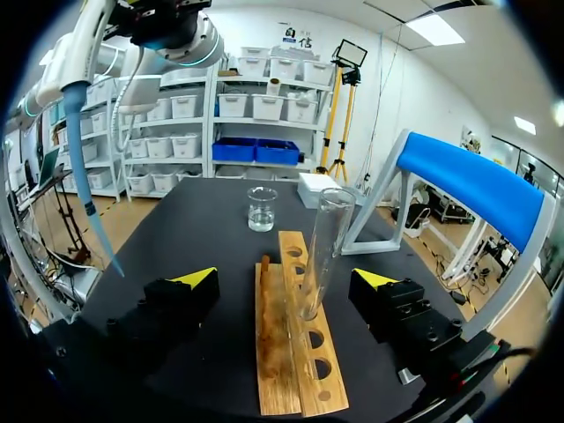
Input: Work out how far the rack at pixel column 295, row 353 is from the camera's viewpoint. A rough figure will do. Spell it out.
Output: Twelve centimetres
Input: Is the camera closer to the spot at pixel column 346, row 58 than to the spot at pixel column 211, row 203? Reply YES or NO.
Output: NO
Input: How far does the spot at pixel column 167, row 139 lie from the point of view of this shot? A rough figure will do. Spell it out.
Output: One hundred fifty-six centimetres
